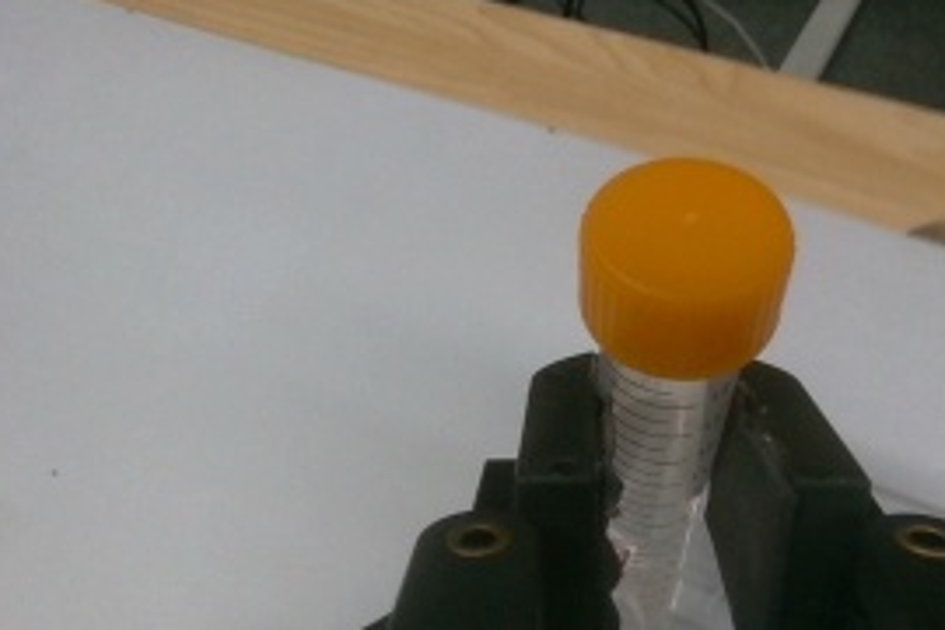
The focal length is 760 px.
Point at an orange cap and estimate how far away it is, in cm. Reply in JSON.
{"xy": [684, 229], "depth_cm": 6.0}
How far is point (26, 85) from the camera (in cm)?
29.2
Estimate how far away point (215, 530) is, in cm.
18.9
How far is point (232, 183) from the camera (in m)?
0.26
